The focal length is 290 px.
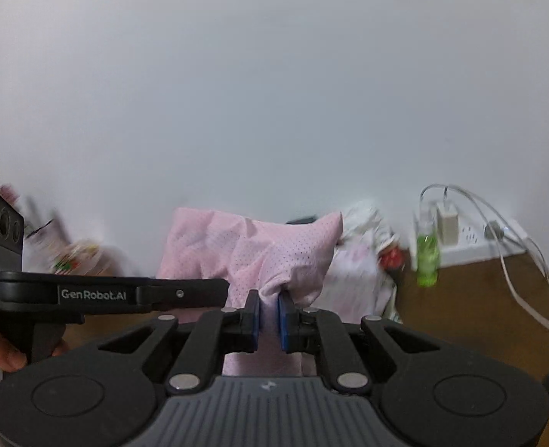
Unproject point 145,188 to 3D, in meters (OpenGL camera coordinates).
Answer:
(-0.282, 0.078, -0.582)

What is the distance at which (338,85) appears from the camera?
0.388 metres

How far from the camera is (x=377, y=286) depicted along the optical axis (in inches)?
12.00

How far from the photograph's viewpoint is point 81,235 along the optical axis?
2.425 ft

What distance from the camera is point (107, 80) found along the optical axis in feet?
1.595

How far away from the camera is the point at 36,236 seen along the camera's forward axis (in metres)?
0.666

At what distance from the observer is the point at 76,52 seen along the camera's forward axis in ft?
1.540

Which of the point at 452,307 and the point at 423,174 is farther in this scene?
the point at 423,174

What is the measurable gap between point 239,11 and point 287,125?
0.211 m

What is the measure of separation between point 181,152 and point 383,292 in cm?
42.8

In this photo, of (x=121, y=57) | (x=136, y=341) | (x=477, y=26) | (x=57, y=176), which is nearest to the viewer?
(x=136, y=341)

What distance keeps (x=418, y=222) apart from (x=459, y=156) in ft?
0.438

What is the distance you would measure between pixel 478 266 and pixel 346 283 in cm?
24.5

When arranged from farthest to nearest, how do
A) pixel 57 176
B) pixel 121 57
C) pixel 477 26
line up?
pixel 57 176
pixel 121 57
pixel 477 26

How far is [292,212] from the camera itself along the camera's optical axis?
1.670 ft

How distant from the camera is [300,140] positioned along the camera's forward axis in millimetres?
445

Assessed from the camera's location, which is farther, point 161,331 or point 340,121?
point 340,121

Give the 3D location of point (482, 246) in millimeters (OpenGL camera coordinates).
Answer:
(326, -34, -363)

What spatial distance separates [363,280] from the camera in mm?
301

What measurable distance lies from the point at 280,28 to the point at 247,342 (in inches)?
17.29

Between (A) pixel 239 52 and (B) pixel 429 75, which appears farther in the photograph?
(A) pixel 239 52

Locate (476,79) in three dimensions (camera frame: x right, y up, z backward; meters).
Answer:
(0.303, 0.217, -0.311)

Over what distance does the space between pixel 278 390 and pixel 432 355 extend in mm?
40
